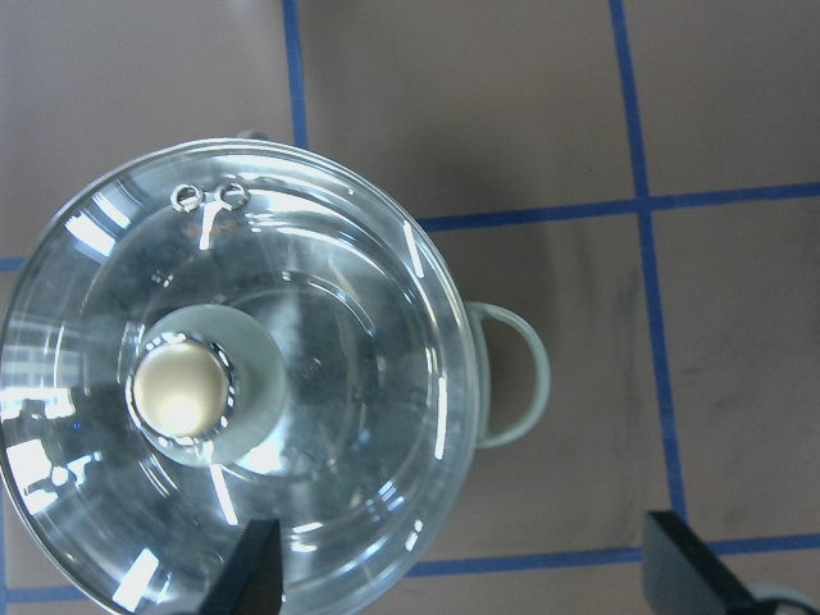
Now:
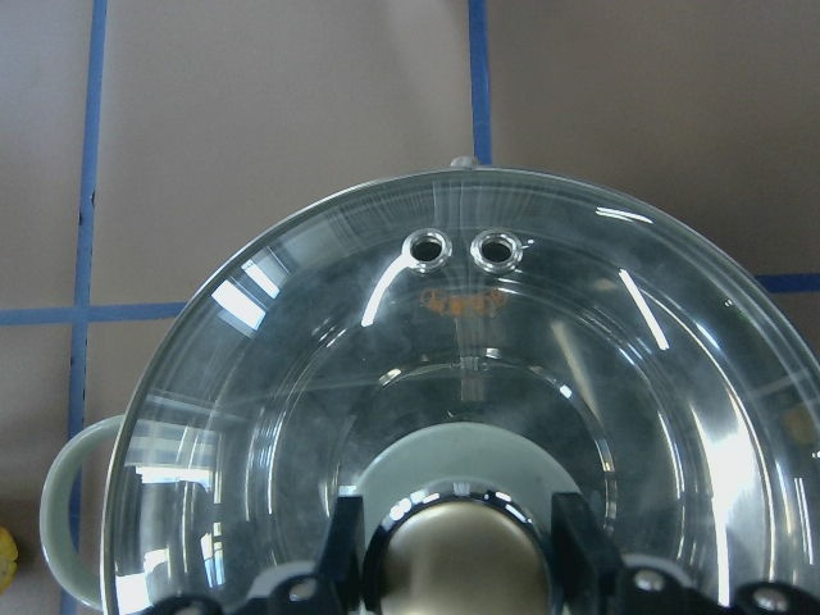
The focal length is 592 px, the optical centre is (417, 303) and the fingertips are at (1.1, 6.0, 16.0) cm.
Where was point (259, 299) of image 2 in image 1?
[84, 245]
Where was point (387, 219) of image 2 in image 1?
[162, 180]
